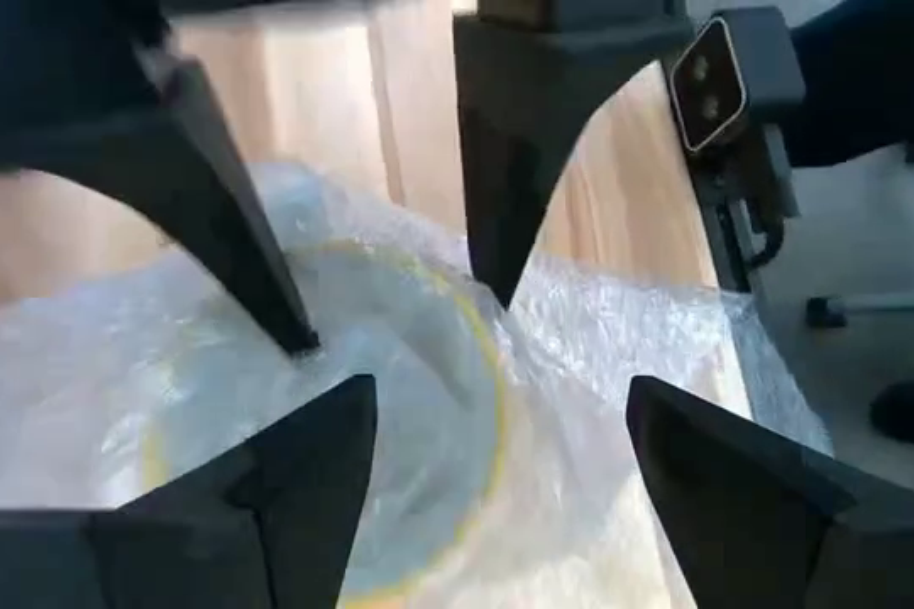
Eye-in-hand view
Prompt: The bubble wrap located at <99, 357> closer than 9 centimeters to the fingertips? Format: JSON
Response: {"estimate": false}

